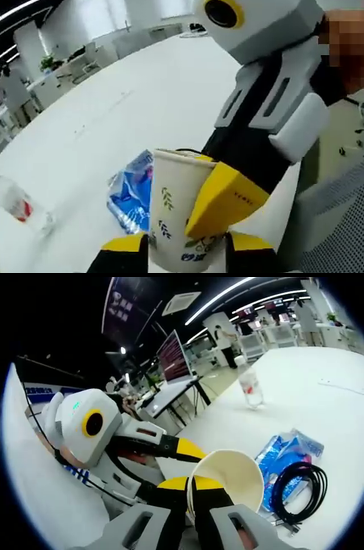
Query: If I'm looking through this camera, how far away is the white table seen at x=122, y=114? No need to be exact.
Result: 0.53 meters.
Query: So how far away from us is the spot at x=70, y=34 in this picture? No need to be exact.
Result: 3.86 meters.
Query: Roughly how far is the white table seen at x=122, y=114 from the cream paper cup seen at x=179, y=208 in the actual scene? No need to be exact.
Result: 0.48 meters.
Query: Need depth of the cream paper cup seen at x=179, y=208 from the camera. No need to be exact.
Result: 0.10 meters.
